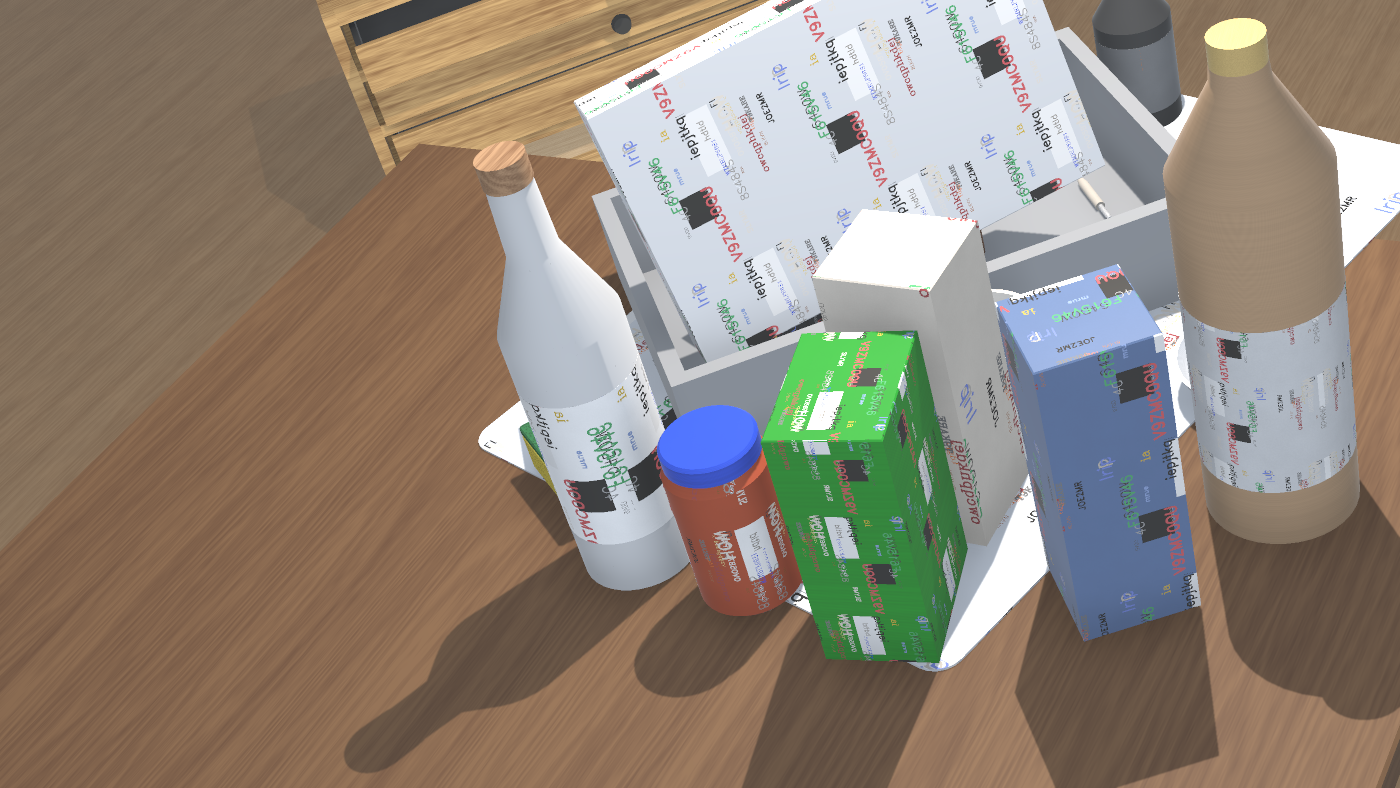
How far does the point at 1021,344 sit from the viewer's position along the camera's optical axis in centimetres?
104.7

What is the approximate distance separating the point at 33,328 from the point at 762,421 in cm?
208.1

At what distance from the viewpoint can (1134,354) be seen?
1.030 meters

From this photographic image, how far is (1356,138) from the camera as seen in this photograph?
4.766ft

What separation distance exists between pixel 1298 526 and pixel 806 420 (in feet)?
0.981

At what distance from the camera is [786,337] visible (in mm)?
1310

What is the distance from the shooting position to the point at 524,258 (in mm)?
1144

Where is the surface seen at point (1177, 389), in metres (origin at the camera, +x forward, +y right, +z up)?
(1.291, 0.303, 0.003)

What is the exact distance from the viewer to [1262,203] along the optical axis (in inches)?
40.37

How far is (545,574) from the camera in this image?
4.287 ft

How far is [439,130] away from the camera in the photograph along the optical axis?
2761mm

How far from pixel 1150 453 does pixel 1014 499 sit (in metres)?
0.187

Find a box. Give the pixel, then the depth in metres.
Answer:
(1101, 449), 1.063 metres

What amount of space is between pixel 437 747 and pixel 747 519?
0.761 ft

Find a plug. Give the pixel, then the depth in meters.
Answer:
(1093, 197), 1.460 meters

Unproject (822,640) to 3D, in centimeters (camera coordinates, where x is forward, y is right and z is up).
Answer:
(117.3, 7.1, -14.2)

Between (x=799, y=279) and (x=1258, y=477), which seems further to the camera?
(x=799, y=279)

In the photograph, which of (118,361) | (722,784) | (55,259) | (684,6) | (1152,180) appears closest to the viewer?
(722,784)

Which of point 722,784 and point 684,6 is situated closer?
point 722,784
